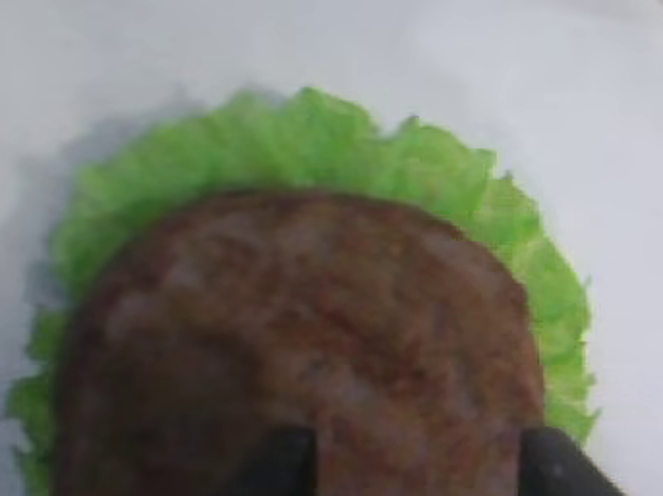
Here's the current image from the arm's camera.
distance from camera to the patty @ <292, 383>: 16 cm
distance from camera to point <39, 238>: 20 cm
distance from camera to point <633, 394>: 23 cm
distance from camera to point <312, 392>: 17 cm
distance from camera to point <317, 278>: 17 cm
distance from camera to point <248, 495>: 10 cm
